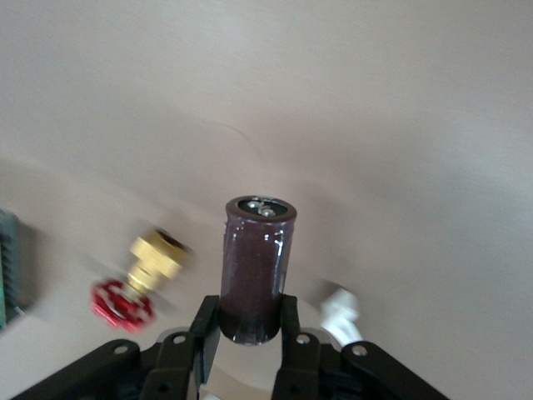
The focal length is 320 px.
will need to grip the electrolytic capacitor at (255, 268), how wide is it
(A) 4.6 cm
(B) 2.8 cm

(B) 2.8 cm

